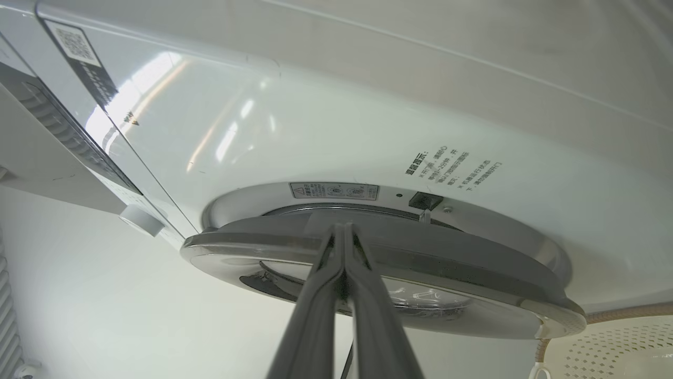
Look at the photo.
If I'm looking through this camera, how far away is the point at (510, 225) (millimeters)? around 148 mm
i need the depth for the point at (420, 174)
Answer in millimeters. around 127 mm
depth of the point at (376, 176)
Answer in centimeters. around 13.5 cm
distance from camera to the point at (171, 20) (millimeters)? around 100 mm
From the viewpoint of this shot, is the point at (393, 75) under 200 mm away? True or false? true
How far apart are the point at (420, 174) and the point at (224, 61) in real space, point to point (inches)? around 4.0 in
